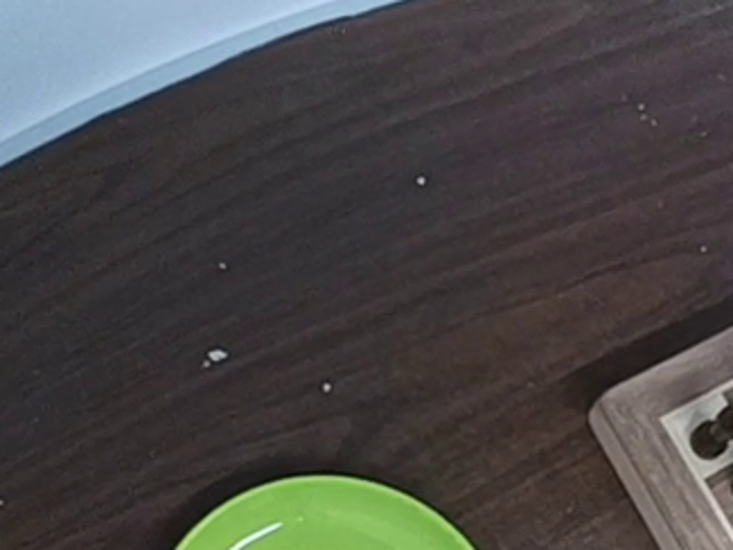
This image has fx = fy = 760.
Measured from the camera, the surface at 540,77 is 43.6 cm away.
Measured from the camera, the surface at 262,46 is 45.4 cm away.
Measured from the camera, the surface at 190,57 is 45.3 cm away.
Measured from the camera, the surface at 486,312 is 36.0 cm away.
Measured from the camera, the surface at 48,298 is 37.3 cm away.
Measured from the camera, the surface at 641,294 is 36.3 cm away.
